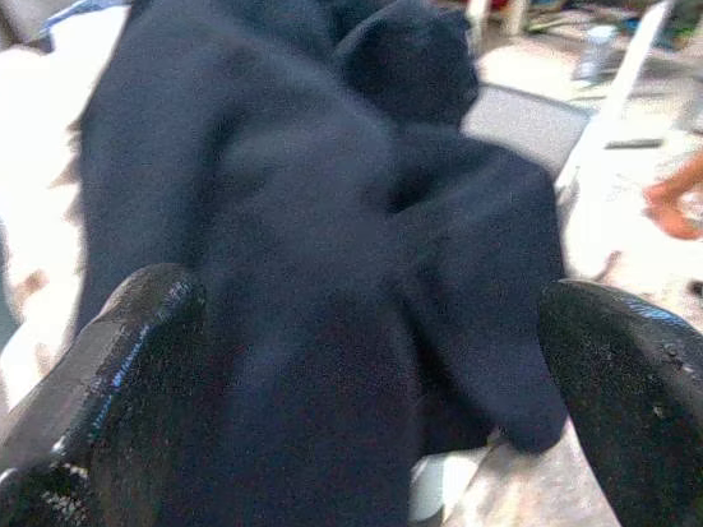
<question>Say whether pixel (64,162) sits closer to the lens than the dark cloth @ (310,212) does.</question>
<answer>no</answer>
<question>Quick one: pixel (618,447) or pixel (83,83), which is farther out from the camera?</question>
<answer>pixel (83,83)</answer>
<question>In three-dimensional space, how far apart are pixel (83,83) and the dark cloth @ (310,212)?</question>
<answer>131 millimeters</answer>
<question>How far into the scene is pixel (444,64), counting from the camera?</question>
<answer>279 millimeters</answer>
<question>For this image, determine the depth of pixel (60,139).</question>
<answer>203 millimeters</answer>
<question>Depth reading at pixel (281,215)?</question>
<answer>159 millimeters</answer>
